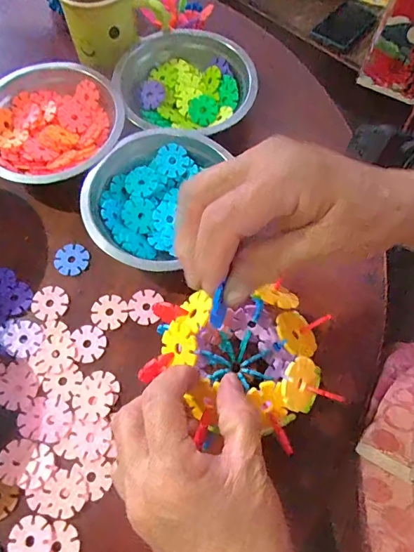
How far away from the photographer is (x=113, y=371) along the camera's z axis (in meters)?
0.348

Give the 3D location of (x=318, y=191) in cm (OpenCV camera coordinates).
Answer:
(4.8, -3.7, 18.0)

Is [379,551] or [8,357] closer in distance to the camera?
[379,551]

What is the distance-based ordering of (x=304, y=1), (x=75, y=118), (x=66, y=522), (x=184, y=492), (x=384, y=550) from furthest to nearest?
1. (x=304, y=1)
2. (x=75, y=118)
3. (x=66, y=522)
4. (x=384, y=550)
5. (x=184, y=492)

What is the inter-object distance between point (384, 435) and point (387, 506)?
44 millimetres

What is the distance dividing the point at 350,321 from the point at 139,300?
0.634ft

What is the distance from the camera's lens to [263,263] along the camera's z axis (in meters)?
0.195

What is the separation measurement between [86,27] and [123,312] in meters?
0.297

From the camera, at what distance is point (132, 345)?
358 mm

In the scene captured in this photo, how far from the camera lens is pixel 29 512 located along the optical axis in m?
0.306

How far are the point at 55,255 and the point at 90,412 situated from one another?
14.9 cm

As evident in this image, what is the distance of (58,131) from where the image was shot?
0.413m

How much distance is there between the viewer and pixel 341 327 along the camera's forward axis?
38.1 centimetres

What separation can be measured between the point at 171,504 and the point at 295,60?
478 millimetres

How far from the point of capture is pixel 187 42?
0.452 metres

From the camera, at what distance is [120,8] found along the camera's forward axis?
1.353 ft

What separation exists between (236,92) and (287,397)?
0.332 metres

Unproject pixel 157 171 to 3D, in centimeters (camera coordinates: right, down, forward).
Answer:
(-4.8, -10.2, 40.5)

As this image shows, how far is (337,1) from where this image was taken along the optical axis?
855 mm

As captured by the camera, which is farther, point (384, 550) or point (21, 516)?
point (21, 516)

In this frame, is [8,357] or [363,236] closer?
[363,236]

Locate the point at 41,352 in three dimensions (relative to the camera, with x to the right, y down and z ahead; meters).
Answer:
(-0.140, 0.064, 0.351)

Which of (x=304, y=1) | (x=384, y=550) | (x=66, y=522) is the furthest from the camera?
(x=304, y=1)
